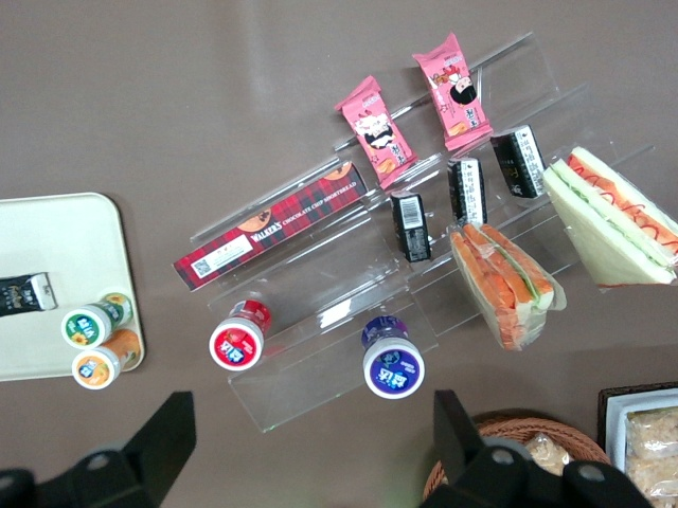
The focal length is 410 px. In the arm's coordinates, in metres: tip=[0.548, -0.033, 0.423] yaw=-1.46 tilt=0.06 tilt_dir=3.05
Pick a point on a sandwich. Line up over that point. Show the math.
Sandwich: at (625, 238)
Going straight down, the gripper lands at: (341, 235)
Error right in the image: about 0.251 m
Error up in the image: about 0.023 m
Image right, in the arm's axes = (cos(yaw), sin(yaw)) = (cos(-1.46), sin(-1.46)) = (0.111, -0.994)
Image up, in the arm's axes = (-sin(yaw), cos(yaw)) = (0.994, 0.111)
Move = error right * image right + error up * image up = 0.251 * (0.111, -0.994) + 0.023 * (0.994, 0.111) = (0.051, -0.247) m
Target = tip + move = (0.548, -0.033) + (0.051, -0.247) = (0.599, -0.280) m
Length of the move = sqrt(0.051^2 + (-0.247)^2) = 0.252 m
Lined up before the move (within 0.02 m)? 0.252 >= 0.02, so no
